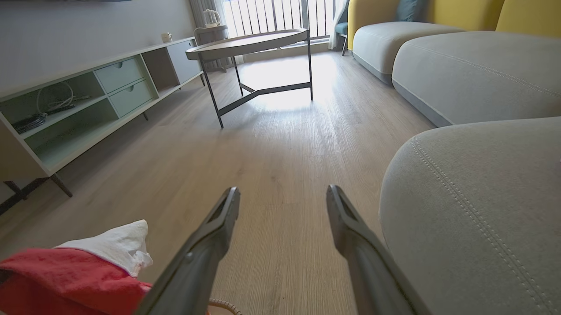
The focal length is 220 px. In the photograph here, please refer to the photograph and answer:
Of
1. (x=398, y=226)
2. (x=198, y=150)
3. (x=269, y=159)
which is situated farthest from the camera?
(x=198, y=150)

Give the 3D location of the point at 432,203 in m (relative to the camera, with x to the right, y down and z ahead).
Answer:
(0.216, 0.065, 0.305)

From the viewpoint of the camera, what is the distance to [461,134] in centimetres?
34.3

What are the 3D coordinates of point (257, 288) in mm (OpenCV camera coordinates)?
(-58, 327, 538)

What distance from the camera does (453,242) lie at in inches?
10.28

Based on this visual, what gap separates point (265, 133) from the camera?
4.002 ft

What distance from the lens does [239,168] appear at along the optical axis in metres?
0.987

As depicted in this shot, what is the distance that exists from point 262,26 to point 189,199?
113.02 inches

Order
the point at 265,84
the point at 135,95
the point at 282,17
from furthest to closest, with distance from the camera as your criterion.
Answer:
1. the point at 282,17
2. the point at 265,84
3. the point at 135,95

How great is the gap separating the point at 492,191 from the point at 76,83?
5.854ft

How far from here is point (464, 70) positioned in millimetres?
727

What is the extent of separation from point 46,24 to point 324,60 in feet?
7.474

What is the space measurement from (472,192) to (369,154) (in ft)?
2.186

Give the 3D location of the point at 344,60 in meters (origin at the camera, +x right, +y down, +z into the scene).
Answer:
(0.683, -1.032, 2.293)

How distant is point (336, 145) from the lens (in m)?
1.005

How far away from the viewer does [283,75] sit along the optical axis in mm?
2142

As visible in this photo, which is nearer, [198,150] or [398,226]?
[398,226]

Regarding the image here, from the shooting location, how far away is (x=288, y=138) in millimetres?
1136

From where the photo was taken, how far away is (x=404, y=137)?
96.3 cm

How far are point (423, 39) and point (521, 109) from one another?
738 millimetres

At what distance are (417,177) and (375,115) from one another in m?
0.921

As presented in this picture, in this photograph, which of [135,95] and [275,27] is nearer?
[135,95]

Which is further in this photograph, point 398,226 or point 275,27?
point 275,27
